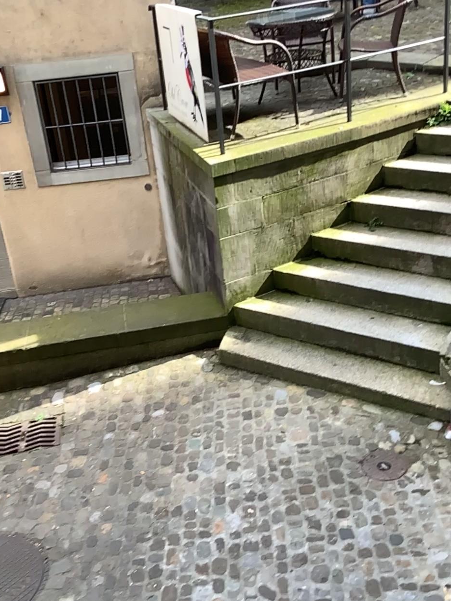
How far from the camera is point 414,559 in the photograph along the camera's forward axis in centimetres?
378

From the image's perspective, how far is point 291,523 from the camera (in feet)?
13.5

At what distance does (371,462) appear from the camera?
448cm

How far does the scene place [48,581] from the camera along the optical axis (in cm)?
398

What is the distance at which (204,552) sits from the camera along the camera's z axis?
4.01 m

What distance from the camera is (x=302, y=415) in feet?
16.4

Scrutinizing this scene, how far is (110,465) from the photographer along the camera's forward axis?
15.8 feet

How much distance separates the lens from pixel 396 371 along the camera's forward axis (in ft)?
16.5

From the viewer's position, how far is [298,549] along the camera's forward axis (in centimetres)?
394
